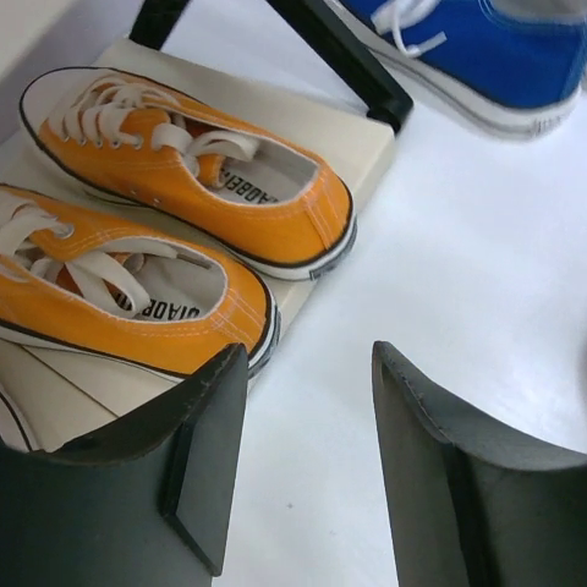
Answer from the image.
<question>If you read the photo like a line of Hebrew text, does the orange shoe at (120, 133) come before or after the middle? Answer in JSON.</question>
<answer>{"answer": "after"}</answer>
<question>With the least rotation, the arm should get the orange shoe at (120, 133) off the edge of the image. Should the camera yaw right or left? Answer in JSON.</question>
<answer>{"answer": "right"}</answer>
